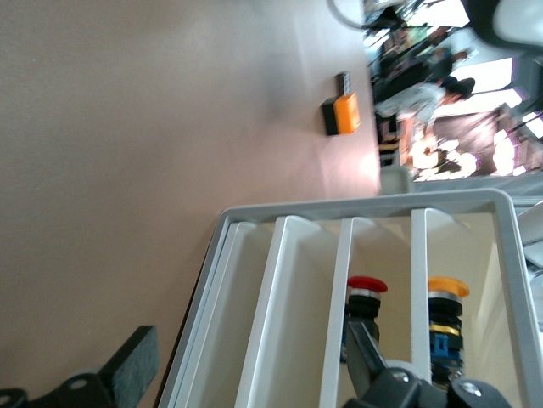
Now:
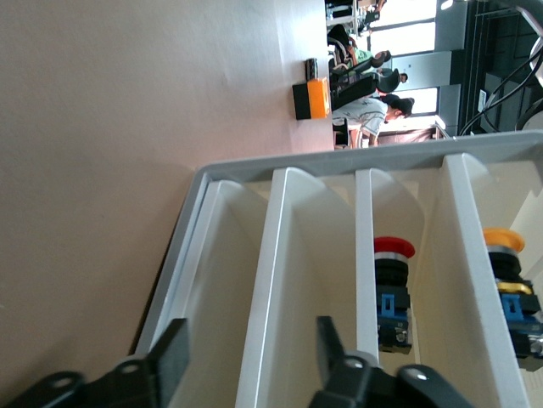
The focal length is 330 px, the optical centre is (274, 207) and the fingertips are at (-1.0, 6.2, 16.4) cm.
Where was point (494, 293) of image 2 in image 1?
[425, 334]
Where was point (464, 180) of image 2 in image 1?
[422, 234]
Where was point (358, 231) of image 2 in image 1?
[335, 274]
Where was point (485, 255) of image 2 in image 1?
[425, 301]
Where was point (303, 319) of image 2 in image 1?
[305, 331]
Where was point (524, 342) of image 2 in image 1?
[444, 373]
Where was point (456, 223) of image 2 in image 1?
[410, 271]
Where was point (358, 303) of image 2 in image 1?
[328, 334]
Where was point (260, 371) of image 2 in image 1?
[253, 379]
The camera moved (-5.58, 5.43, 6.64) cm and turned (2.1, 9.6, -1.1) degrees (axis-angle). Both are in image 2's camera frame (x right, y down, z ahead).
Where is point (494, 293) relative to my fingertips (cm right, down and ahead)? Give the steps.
Same point in image 1: (425, 334)
Lens distortion: small
Corrected for the turn = (425, 334) rotated by (-2.1, -9.6, 1.1) degrees = (362, 342)
Parallax in x = 362 - 494 = -132 px
Pixels from centre = 362 - 274 = 88 px
Depth = (focal length * move right - pixels from centre * move ahead) / parallax = (330 * (-5.58) - 88 * 6.64) / (-132) = (-1841.4 - 584.32) / (-132) = -2425.72 / (-132) = 18.4 cm
Right of the camera: about 12.5 cm
Down from the camera: about 4.8 cm
From the fingertips = (right, down, depth) - fingertips = (12.5, 4.8, 18.4) - (-1.0, 6.2, 16.4) = (13.5, -1.4, 2.0) cm
Between the fingers? no
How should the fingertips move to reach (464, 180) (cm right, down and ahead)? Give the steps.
Same point in image 1: (422, 234)
Lens distortion: small
Corrected for the turn = (422, 234) rotated by (-2.1, -9.6, 1.1) degrees = (359, 247)
Parallax in x = 359 - 464 = -105 px
Pixels from centre = 359 - 274 = 85 px
Depth = (focal length * move right - pixels from centre * move ahead) / parallax = (330 * (-5.58) - 85 * 6.64) / (-105) = (-1841.4 - 564.4) / (-105) = -2405.8 / (-105) = 22.9 cm
Right of the camera = (x - centre x) * depth / focal length = (464 - 274) * 22.9 / 330 = 13.2 cm
Down from the camera = (y - centre y) * depth / focal length = (180 - 207) * 22.9 / 330 = -1.9 cm
From the fingertips = (right, down, depth) - fingertips = (13.2, -1.9, 22.9) - (-1.0, 6.2, 16.4) = (14.2, -8.1, 6.5) cm
Between the fingers? no
